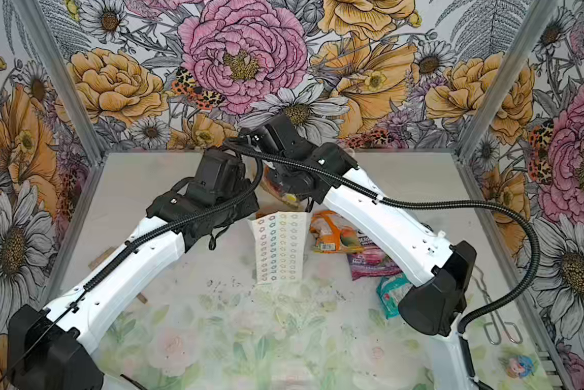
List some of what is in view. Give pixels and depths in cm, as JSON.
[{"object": "white printed paper bag", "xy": [279, 237], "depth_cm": 81.4}, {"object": "small colourful toy", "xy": [520, 367], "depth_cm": 77.4}]
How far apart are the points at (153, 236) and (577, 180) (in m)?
0.887
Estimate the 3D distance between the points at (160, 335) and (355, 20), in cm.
87.7
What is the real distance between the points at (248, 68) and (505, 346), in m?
0.913
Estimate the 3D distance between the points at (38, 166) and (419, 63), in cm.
102.6
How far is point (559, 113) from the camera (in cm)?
88.1
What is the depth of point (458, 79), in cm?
108.0
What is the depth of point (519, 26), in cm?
96.0
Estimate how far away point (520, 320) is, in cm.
90.1
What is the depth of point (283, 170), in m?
0.625
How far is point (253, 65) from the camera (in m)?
1.043
